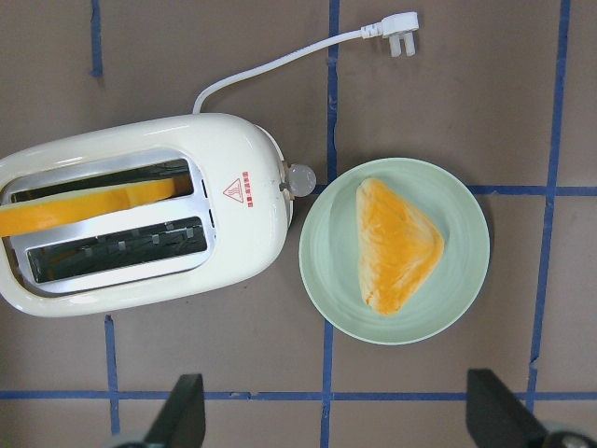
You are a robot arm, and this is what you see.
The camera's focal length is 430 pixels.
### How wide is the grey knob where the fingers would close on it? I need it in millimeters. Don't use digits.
Twenty-two millimetres

